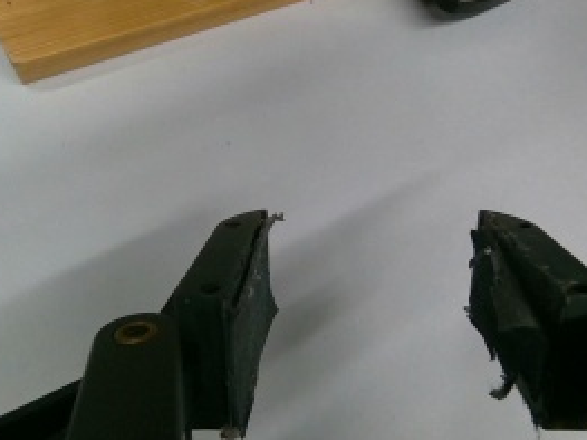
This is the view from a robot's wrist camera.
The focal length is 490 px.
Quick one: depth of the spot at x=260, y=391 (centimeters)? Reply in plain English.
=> Maybe 13.5 cm.
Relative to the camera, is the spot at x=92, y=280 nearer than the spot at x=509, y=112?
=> Yes
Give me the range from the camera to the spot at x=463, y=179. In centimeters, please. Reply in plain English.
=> Roughly 16.7 cm.
